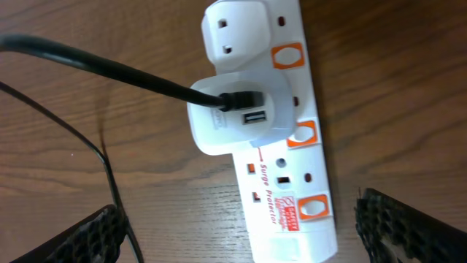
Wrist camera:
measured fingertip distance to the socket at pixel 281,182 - 3 inches
